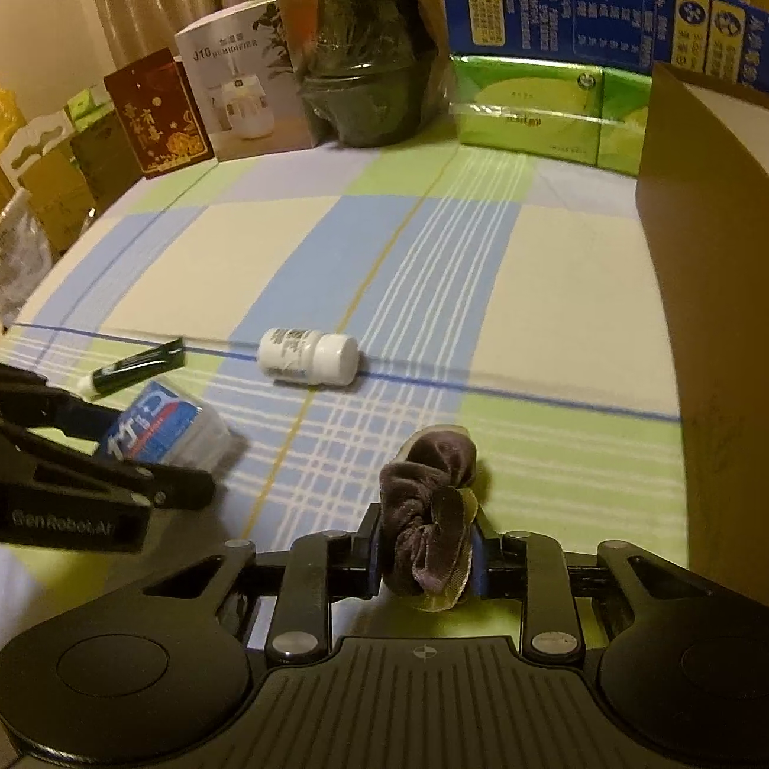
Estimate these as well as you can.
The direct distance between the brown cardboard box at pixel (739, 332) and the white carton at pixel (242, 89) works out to 48.4 centimeters.
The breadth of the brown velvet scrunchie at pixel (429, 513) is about 2.8 centimeters.
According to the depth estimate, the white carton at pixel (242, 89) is 34.6 centimeters from the camera.
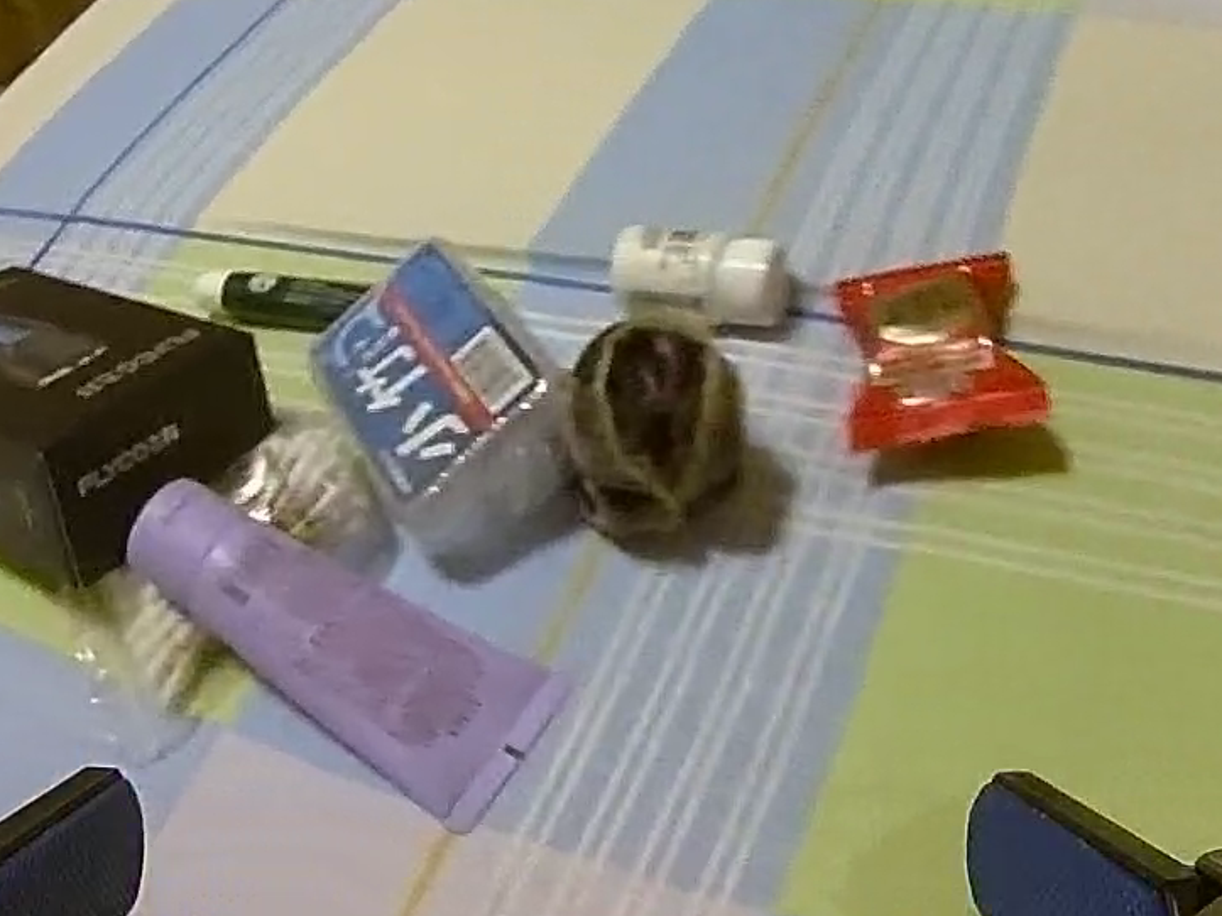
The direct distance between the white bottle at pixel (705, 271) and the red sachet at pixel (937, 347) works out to 7.6 centimeters.
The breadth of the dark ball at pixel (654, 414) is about 4.2 centimeters.
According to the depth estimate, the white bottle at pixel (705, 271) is 35.7 centimeters from the camera.
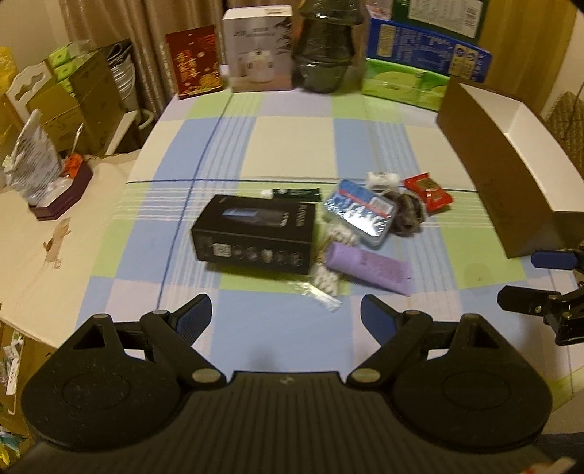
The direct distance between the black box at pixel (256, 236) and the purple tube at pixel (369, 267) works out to 12.4 centimeters.
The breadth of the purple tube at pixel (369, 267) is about 3.3 centimeters.
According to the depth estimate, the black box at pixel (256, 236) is 26.5 centimeters from the camera.
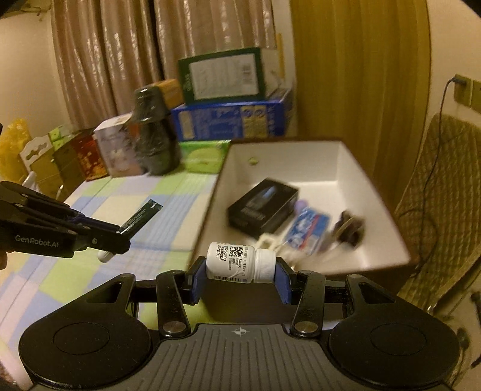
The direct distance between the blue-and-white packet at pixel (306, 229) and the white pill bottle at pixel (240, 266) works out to 23.7 centimeters.
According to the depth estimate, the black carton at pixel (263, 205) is 40.0 centimeters from the camera.
